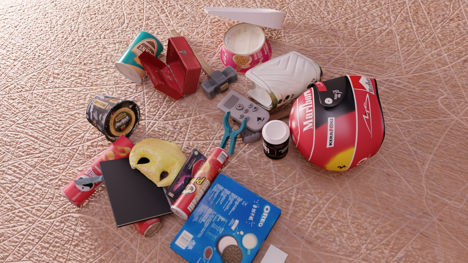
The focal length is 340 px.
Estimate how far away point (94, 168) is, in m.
0.943
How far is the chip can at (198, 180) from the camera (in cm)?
91.8
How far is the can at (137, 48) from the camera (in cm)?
113.4
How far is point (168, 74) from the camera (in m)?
1.001
